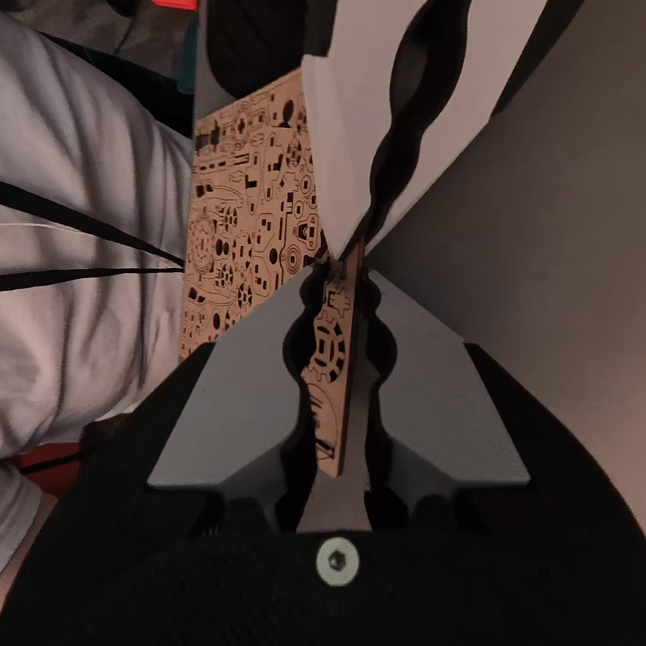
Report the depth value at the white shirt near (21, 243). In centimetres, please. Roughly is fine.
27 centimeters

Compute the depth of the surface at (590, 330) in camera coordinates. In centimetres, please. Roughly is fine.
13 centimeters

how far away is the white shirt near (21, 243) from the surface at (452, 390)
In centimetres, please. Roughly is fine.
31 centimeters

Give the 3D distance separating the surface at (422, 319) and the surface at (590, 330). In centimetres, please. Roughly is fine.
7 centimeters

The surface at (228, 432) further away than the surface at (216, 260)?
No

